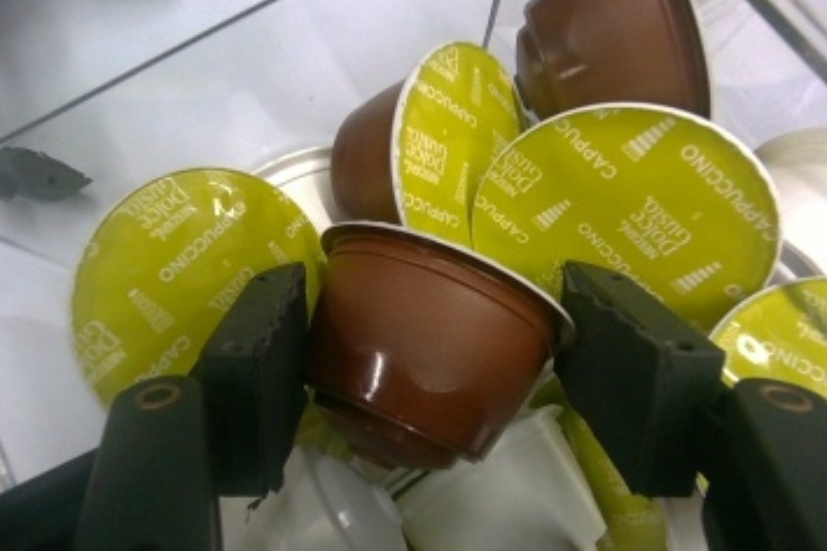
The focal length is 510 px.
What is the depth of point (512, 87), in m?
0.122
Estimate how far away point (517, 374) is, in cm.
7.9
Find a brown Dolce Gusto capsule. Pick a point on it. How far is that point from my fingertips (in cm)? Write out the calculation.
Where the fingertips would meet: at (429, 300), depth ≈ 11.2 cm
Brown Dolce Gusto capsule: at (608, 43), depth ≈ 10.3 cm
Forward = object depth − fingertip depth = 10.3 − 11.2 = -0.9 cm
Right of the fingertips ≈ 3.6 cm
Down from the fingertips ≈ -5.3 cm
Straight-line distance = √(forward² + right² + down²) = √((-0.9)² + 3.6² + (-5.3)²) = 6.5 cm
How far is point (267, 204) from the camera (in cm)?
10.4
